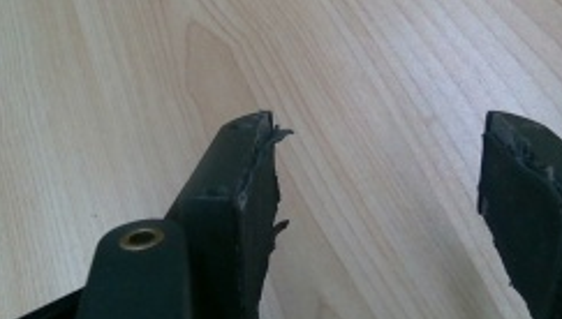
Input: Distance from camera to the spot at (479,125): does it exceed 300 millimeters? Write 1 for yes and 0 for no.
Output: 0
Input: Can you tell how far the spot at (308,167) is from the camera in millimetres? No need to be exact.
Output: 175 millimeters.
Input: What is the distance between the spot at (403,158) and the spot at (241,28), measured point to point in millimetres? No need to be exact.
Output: 88 millimeters.
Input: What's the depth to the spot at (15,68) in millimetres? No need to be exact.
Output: 241 millimeters.
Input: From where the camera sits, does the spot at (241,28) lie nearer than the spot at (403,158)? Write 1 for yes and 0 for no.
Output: 0
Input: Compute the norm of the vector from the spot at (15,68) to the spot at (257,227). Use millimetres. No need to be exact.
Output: 203 millimeters.
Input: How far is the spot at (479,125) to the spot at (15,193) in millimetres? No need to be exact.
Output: 182 millimeters.
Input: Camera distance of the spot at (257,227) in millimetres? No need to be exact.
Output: 84 millimeters.
